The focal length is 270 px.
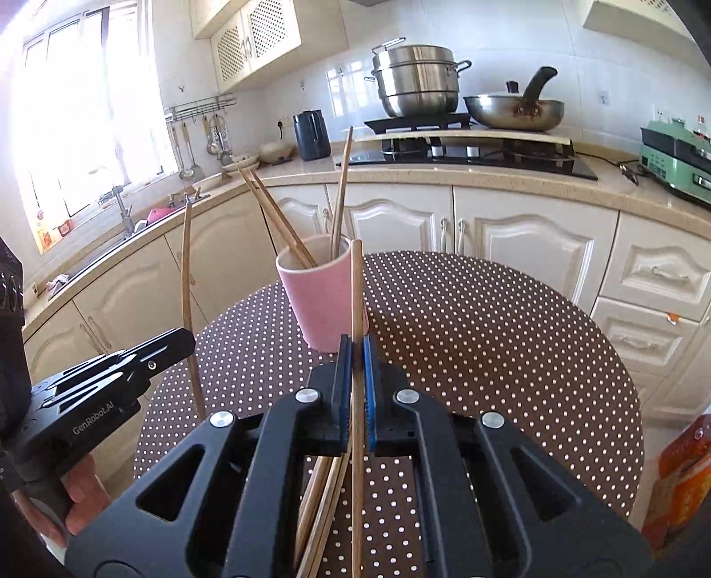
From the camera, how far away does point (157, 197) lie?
114.0cm

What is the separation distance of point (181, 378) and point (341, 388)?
322mm

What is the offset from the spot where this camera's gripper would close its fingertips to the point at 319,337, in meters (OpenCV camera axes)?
(-0.043, 0.033, 0.164)

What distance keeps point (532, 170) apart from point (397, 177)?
33.8cm

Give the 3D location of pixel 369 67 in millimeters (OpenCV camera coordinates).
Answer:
(58, -984, 1038)

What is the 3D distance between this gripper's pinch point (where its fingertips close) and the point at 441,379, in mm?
155

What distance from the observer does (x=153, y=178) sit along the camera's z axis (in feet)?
3.810

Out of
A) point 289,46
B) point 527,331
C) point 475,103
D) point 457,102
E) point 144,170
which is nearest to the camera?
point 527,331

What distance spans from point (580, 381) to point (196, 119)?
1.812m

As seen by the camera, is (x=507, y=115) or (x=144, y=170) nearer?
(x=507, y=115)

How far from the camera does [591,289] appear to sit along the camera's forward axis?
479 millimetres

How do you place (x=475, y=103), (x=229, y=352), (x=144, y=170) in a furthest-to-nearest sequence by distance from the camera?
(x=144, y=170), (x=475, y=103), (x=229, y=352)

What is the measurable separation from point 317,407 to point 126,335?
103.8 centimetres

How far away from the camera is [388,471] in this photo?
175 millimetres

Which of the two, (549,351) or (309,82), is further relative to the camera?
(309,82)

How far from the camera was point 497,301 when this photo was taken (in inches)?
12.55

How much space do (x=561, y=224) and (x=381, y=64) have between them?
0.706 meters

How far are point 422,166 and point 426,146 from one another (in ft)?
0.791

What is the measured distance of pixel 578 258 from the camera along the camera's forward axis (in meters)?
0.474

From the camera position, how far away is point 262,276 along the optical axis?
1.185 m

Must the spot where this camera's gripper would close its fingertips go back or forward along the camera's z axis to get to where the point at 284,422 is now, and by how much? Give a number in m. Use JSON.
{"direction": "back", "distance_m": 0.062}

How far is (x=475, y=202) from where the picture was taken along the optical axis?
57.7 cm

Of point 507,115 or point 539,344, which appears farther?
point 507,115

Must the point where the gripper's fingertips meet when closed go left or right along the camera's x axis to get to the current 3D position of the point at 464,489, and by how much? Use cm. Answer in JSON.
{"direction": "right", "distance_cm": 2.2}

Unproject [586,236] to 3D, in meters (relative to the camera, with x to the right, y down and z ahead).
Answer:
(0.498, -0.081, 0.438)

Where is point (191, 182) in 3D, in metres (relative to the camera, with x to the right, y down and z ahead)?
(-0.929, -0.508, 1.274)

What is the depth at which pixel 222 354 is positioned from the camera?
0.324m
